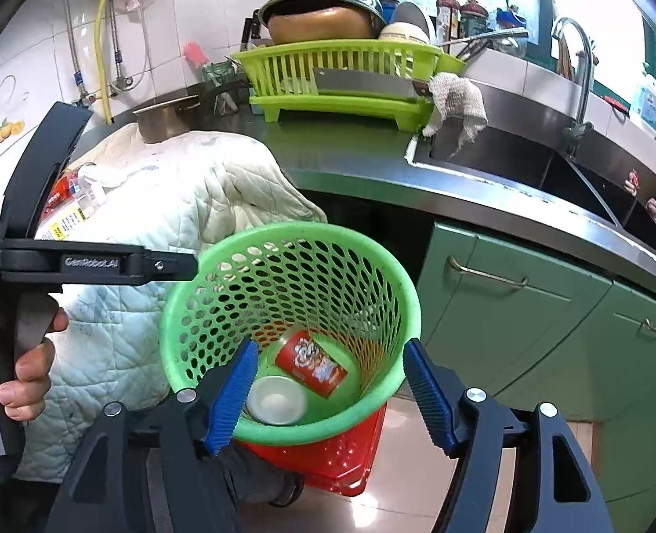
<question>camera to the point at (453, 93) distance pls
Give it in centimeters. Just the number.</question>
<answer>32</answer>
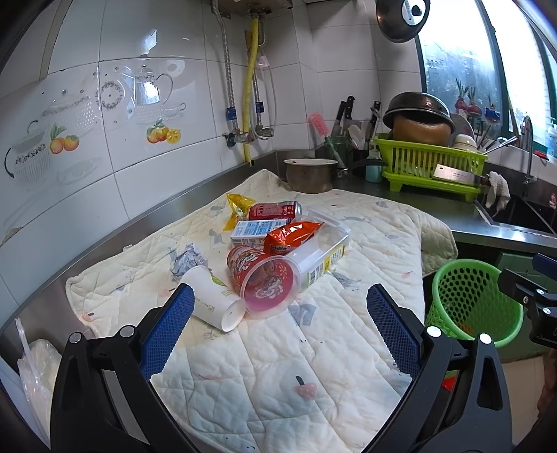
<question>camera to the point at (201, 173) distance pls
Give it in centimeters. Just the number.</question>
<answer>55</answer>
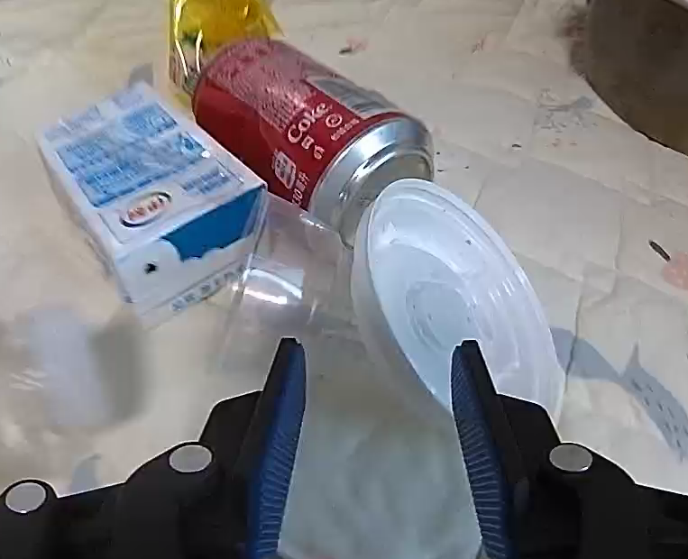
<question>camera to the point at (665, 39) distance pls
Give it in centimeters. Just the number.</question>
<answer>28</answer>
